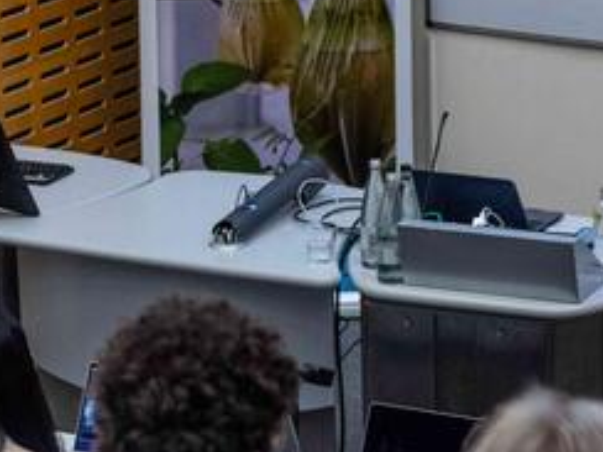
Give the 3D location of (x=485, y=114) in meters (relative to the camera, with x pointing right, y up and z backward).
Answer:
(0.57, 0.35, -8.32)

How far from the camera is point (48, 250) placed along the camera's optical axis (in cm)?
676

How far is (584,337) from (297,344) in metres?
0.79

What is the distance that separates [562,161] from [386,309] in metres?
2.09

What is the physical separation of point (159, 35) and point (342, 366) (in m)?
1.83

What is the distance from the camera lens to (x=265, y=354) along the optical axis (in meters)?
2.73

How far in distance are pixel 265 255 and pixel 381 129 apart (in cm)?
185

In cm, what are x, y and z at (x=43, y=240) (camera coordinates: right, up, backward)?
(-64, -4, -667)

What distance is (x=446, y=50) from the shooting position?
27.4 ft

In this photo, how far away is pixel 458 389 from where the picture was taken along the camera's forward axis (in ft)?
20.3

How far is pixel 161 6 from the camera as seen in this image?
846cm

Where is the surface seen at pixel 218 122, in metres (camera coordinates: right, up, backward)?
(-0.26, 0.33, -8.59)

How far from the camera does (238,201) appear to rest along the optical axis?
6.90 meters

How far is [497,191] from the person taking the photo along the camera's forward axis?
243 inches

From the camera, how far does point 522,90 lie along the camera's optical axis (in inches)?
324

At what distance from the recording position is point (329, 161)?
834 centimetres

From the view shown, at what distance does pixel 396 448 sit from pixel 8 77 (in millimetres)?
3376
